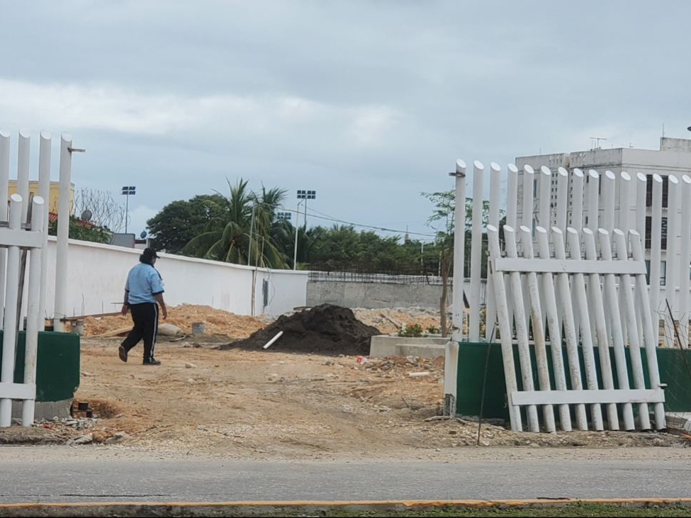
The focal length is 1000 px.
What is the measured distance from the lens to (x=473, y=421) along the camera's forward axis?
9287 millimetres

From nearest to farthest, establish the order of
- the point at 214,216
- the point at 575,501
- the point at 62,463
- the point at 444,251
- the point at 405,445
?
the point at 575,501
the point at 62,463
the point at 405,445
the point at 444,251
the point at 214,216

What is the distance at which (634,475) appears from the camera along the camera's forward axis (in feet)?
23.1

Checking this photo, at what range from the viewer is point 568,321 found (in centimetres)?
914

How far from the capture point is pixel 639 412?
9.41m

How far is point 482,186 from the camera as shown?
9.33m

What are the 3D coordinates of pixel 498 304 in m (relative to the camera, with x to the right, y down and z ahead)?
(1.39, 0.41, 9.09)

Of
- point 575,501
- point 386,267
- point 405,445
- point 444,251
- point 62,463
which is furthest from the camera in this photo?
point 386,267

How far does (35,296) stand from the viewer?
8683mm

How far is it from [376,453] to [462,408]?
1.38 m

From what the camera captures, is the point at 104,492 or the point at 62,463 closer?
the point at 104,492

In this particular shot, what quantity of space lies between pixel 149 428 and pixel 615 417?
4.25 m

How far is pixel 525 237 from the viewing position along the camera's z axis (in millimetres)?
9132

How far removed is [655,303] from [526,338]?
4.89ft

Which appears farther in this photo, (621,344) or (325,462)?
(621,344)

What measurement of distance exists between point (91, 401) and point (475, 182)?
4.29 metres

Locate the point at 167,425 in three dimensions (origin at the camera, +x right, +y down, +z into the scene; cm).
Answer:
(-160, 150, 909)

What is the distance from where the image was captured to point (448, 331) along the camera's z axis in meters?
20.0

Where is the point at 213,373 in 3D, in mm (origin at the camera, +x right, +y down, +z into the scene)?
(-1739, 1516, 13312)

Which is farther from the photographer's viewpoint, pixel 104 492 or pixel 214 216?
pixel 214 216

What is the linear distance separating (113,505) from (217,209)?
5873cm

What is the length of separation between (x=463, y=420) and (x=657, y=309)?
2.19 meters

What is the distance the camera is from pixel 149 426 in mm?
9021
